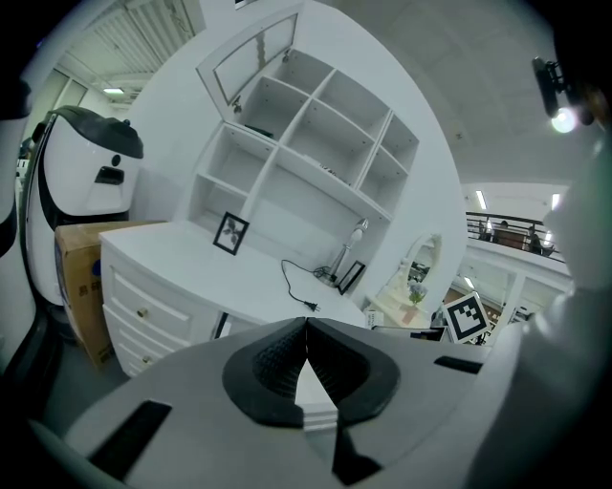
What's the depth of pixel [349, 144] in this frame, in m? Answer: Approx. 0.736 meters.
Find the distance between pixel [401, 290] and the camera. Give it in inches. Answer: Approx. 43.6 inches.
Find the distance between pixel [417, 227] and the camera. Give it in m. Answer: Approx. 1.065 meters.
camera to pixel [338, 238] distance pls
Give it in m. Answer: Approx. 0.933 meters.
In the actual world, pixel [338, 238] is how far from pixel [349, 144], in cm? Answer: Approx. 58.8 centimeters.
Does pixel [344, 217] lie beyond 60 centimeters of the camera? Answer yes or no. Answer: Yes.
